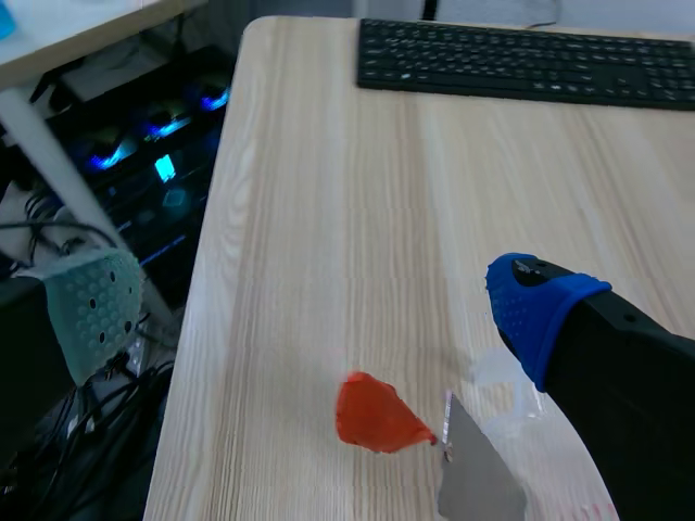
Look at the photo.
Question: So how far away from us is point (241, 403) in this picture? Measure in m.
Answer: 0.283 m.

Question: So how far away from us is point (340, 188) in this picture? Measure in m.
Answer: 0.389 m.

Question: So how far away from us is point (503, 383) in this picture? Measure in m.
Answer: 0.297 m.

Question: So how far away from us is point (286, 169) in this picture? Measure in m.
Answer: 0.398 m.

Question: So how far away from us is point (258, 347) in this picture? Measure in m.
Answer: 0.305 m.

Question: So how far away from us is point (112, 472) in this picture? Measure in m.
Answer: 0.446 m.

